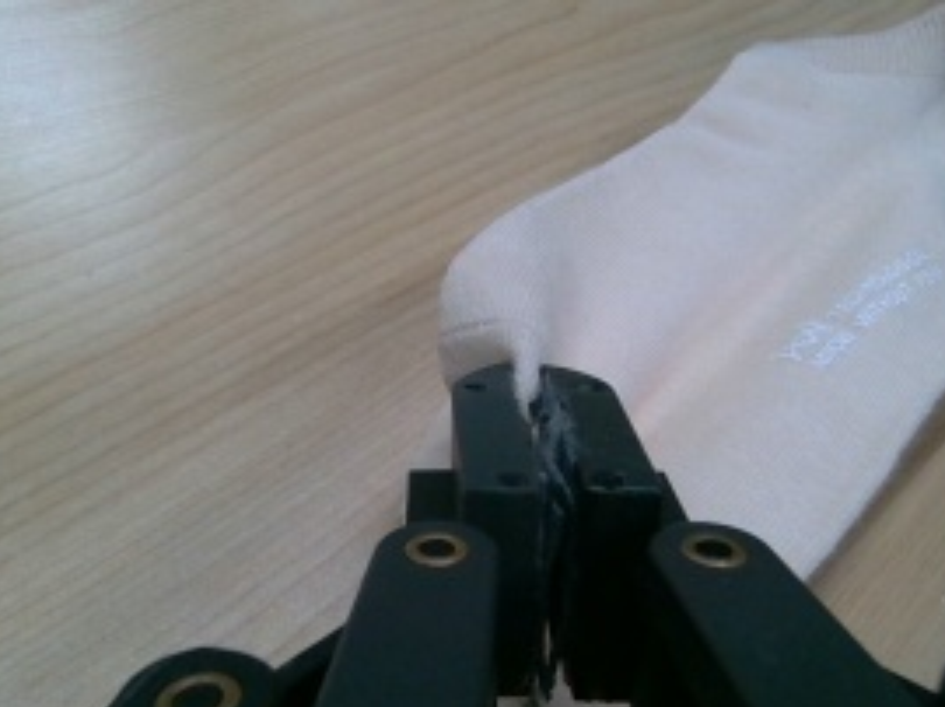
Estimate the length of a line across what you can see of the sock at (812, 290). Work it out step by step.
Physical size ≈ 7.5 cm
Edge pixels: (654, 138), (931, 405)
Apparent size = √((931 - 654)² + (405 - 138)²) = 385 px
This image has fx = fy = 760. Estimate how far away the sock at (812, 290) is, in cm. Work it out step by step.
Distance = focal length × physical size / apparent size = 760 × 7.5 / 385 = 14.8 cm
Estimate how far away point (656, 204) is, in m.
0.15
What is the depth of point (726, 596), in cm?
6.6
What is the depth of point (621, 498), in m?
0.08
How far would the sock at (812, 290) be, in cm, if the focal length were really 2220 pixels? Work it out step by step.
Distance = focal length × physical size / apparent size = 2220 × 7.5 / 385 = 43.2 cm
